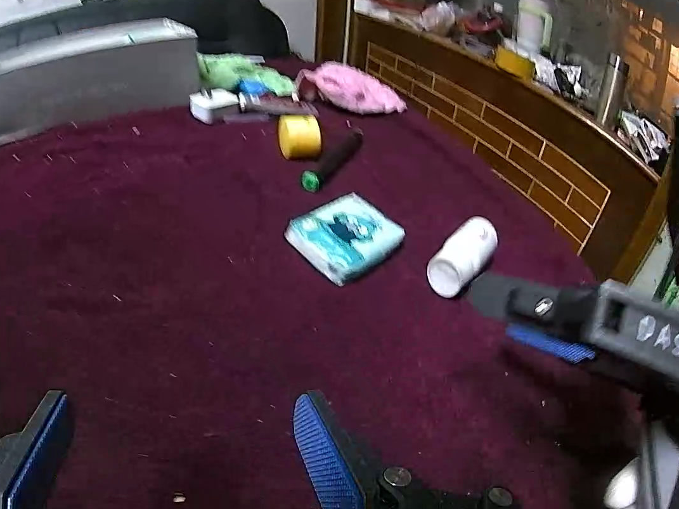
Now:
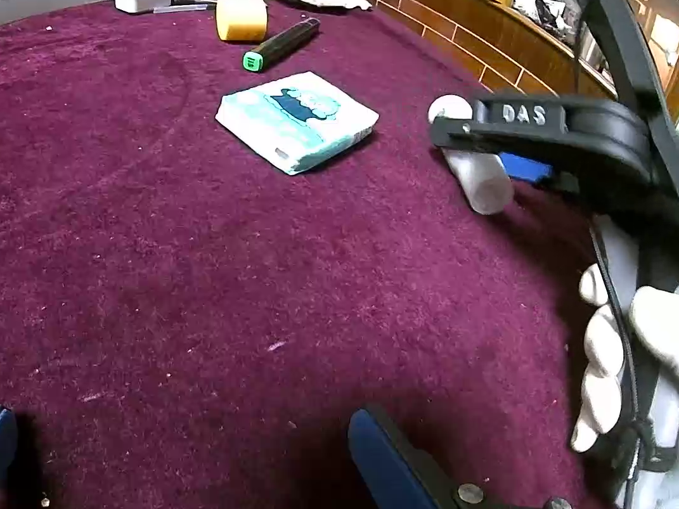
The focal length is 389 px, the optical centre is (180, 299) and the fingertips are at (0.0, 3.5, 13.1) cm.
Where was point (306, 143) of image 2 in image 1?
[350, 262]
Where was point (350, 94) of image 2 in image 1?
[384, 213]
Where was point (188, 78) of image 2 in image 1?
[261, 196]
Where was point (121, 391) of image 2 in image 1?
[220, 439]
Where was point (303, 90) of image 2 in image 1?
[349, 215]
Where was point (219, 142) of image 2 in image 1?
[288, 258]
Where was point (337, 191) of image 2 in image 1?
[371, 297]
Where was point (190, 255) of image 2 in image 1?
[267, 345]
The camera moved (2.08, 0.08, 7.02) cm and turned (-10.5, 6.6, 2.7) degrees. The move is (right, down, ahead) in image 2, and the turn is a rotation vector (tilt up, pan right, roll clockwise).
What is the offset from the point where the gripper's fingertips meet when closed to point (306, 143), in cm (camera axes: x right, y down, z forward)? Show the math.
Match in image 1: (350, 262)
Lens distortion: too large to triangulate
Depth by eye: about 15.8 cm
Right of the camera: about 5.6 cm
Down from the camera: about -7.0 cm
Offset = (right, down, depth) - fingertips = (5.6, -7.0, 15.8) - (0.0, 3.5, 13.1) = (5.6, -10.5, 2.7) cm
Is that point where the fingertips would close? no
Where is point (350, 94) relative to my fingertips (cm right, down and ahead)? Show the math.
Match in image 1: (384, 213)
Lens distortion: too large to triangulate
Depth by eye: about 21.7 cm
Right of the camera: about 11.4 cm
Down from the camera: about -13.8 cm
Offset = (right, down, depth) - fingertips = (11.4, -13.8, 21.7) - (0.0, 3.5, 13.1) = (11.4, -17.3, 8.6) cm
Is that point where the fingertips would close? no
